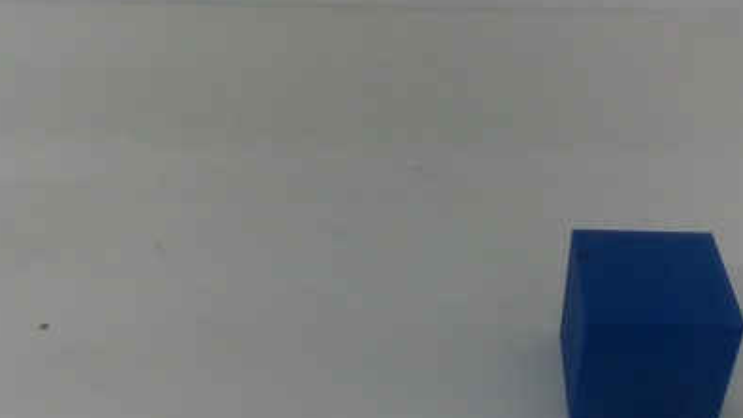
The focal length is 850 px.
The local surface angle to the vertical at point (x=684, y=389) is 3°.
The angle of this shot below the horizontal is 35°.
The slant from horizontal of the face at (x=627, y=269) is 0°.
